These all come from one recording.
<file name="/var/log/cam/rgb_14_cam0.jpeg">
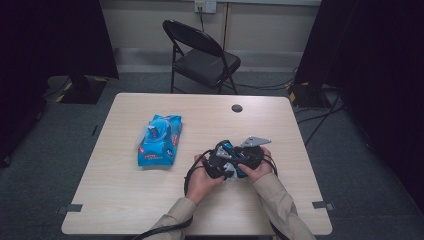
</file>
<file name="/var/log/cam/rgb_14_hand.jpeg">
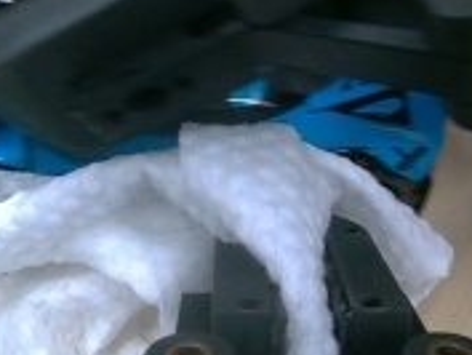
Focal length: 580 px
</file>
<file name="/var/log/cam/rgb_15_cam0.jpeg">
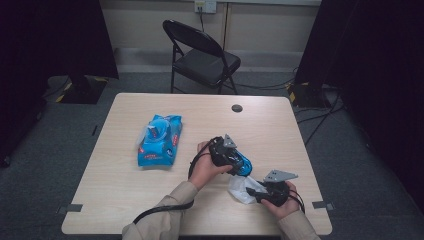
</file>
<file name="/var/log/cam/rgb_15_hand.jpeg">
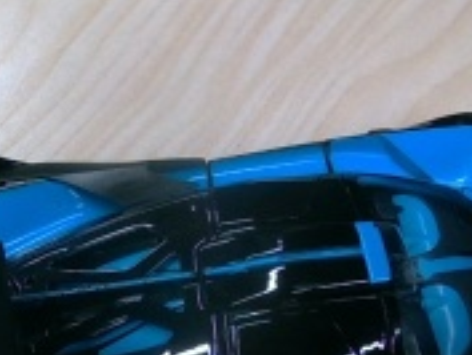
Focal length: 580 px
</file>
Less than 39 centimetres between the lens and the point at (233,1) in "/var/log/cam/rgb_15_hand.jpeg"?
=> yes
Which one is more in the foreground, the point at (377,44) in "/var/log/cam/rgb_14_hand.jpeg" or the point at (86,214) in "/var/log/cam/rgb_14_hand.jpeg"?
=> point at (377,44) in "/var/log/cam/rgb_14_hand.jpeg"
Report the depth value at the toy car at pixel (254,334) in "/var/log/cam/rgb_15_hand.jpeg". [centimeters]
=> 9.2
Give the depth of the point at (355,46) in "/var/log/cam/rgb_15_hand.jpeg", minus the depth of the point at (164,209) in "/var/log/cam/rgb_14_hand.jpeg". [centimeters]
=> 8.2
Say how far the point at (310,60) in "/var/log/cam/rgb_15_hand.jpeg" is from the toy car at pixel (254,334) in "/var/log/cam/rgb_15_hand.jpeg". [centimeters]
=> 9.9
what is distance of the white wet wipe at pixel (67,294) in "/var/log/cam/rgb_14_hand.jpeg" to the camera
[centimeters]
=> 8.9
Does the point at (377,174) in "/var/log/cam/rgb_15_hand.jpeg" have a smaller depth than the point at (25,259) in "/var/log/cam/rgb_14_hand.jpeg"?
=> no
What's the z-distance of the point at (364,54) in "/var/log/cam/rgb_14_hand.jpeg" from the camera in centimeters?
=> 6.5
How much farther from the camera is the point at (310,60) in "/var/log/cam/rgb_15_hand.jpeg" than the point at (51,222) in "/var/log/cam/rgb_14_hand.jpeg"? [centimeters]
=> 8.3
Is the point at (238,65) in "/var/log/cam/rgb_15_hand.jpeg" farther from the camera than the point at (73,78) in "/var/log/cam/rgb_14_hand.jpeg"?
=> yes
